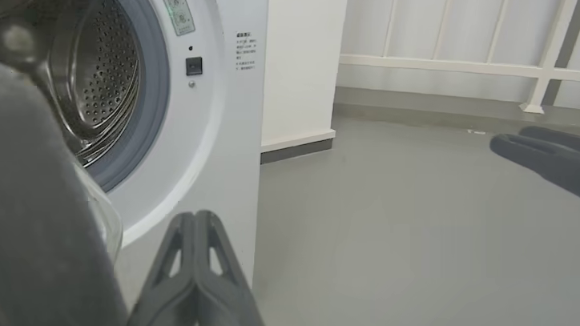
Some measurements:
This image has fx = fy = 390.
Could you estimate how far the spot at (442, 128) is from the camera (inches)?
~67.8 inches
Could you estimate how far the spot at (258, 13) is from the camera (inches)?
~19.8 inches
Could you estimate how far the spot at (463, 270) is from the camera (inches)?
~36.6 inches
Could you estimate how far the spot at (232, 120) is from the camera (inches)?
~21.4 inches
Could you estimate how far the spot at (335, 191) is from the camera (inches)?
~47.2 inches
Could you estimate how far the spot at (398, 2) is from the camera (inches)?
~71.4 inches
